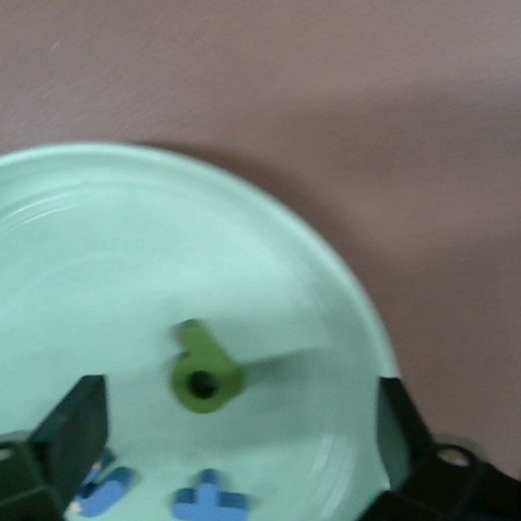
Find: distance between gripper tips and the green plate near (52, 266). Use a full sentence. The separation between the fingertips and the green plate near (52, 266) measures 8.5 centimetres.
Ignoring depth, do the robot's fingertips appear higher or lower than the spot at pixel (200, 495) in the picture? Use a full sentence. The robot's fingertips are higher in the picture.
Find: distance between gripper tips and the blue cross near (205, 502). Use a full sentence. The separation between the fingertips and the blue cross near (205, 502) measures 5.6 centimetres.
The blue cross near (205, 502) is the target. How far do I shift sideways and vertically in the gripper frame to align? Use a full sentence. To center the blue cross near (205, 502) on the tool axis, the gripper moves 1.6 centimetres to the left and 4.9 centimetres down.
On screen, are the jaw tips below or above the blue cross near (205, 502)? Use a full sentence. The jaw tips appear above the blue cross near (205, 502) in the picture.
